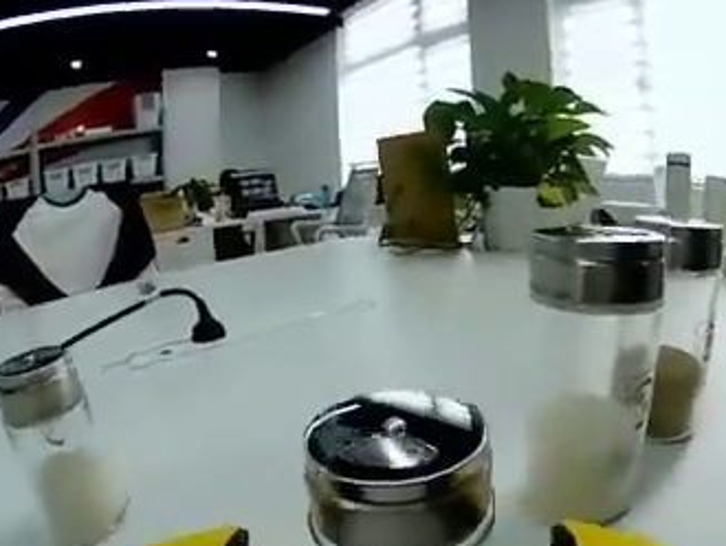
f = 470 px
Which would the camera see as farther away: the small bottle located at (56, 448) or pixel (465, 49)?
Pixel (465, 49), by depth.
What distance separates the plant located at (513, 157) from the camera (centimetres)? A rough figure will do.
It's 82 centimetres away.
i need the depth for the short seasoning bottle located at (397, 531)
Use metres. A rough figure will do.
About 0.08 metres.
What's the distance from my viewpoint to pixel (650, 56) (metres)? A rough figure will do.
Depth: 1.89 metres.
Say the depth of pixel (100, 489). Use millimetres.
Approximately 174 millimetres.
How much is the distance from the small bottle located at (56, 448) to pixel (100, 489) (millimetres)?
Roughly 32 millimetres.
